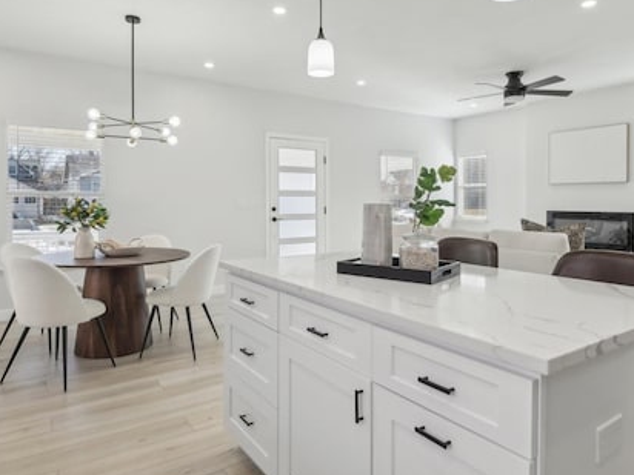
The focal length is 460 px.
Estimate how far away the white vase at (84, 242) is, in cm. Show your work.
Endpoints: (85, 226), (84, 259)
Actual size ≈ 25.1 cm
Size in the image = √((85 − 84)² + (259 − 226)²) = 33 px
Depth = focal length × actual size ÷ size in the image = 460 × 25.1 ÷ 33 = 349.9 cm
